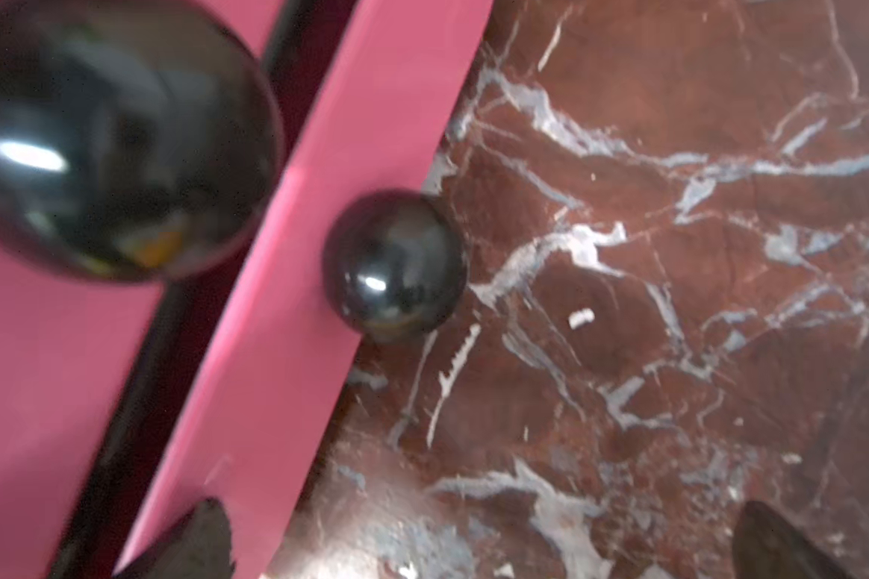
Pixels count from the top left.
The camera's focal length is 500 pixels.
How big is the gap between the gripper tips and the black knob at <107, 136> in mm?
84 mm away.
